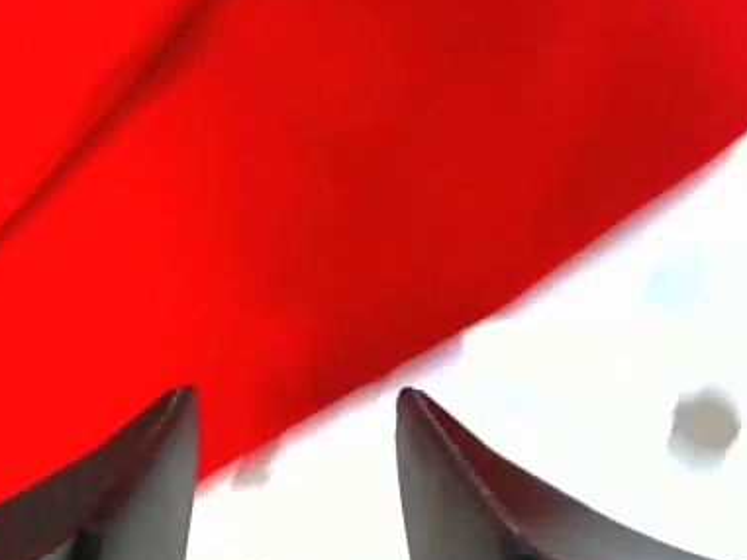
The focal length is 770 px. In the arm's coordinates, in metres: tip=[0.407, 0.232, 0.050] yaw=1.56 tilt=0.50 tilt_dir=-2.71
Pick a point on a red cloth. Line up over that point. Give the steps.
Red cloth: at (53, 128)
Where the gripper would land: (329, 333)
Gap right in the picture ≈ -0.063 m
Gap up in the picture ≈ 0.045 m
Picture right, in the arm's axes = (cos(yaw), sin(yaw)) = (cos(1.56), sin(1.56)) = (0.011, 1.000)
Picture up, in the arm's axes = (-sin(yaw), cos(yaw)) = (-1.000, 0.011)
Move = gap right × picture right + gap up × picture up = -0.063 × (0.011, 1.000) + 0.045 × (-1.000, 0.011) = (-0.046, -0.063) m
Goal = tip + move = (0.407, 0.232) + (-0.046, -0.063) = (0.361, 0.169) m
Distance to move = √((-0.046)² + (-0.063)²) = 0.078 m
Lined up before the move (within 0.02 m)? 0.078 ≥ 0.02, so no
